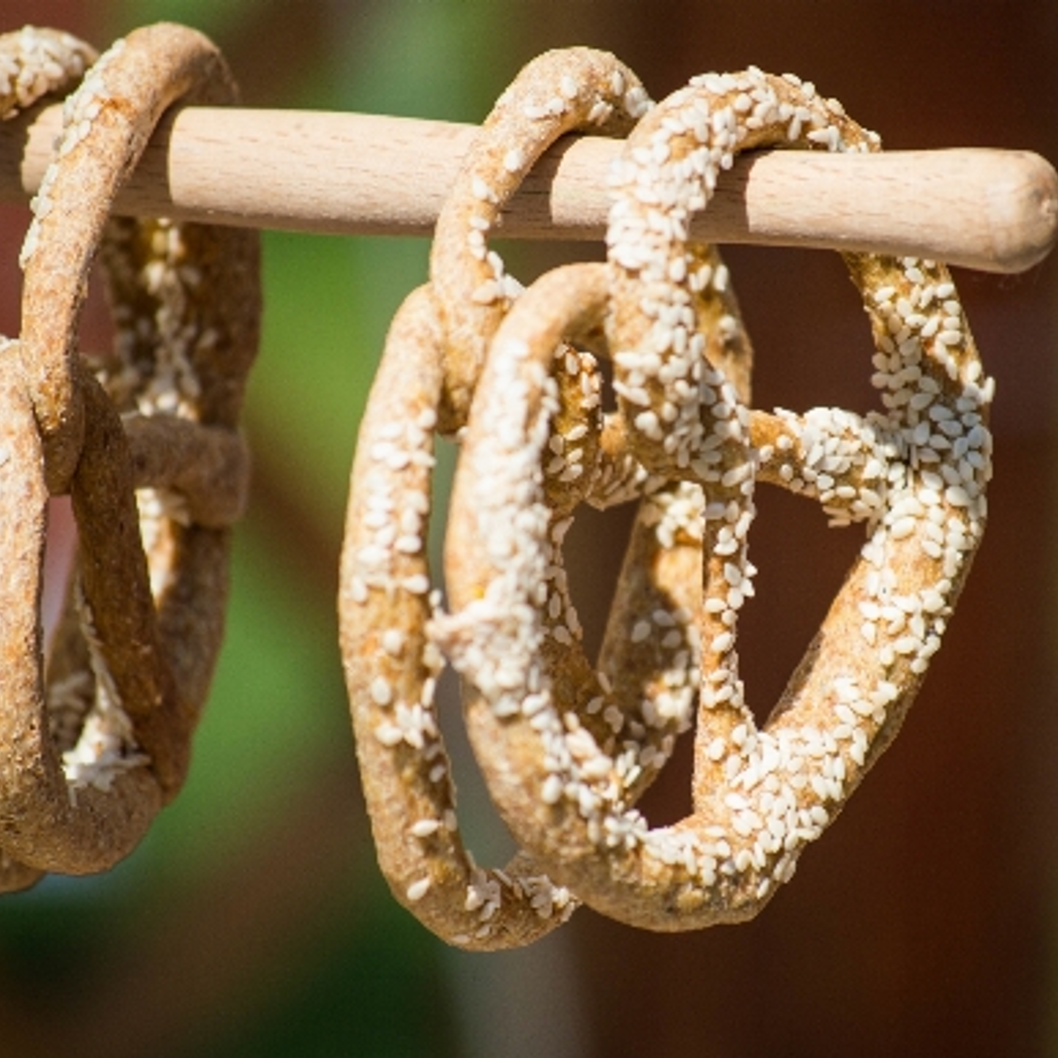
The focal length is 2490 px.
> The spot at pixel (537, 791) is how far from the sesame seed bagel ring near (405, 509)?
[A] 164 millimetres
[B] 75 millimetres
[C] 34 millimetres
[C] 34 millimetres
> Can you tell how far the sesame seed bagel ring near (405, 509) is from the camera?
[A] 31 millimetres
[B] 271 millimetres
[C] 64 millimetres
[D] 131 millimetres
[B] 271 millimetres
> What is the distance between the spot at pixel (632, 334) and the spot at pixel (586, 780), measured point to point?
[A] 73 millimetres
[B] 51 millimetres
[B] 51 millimetres
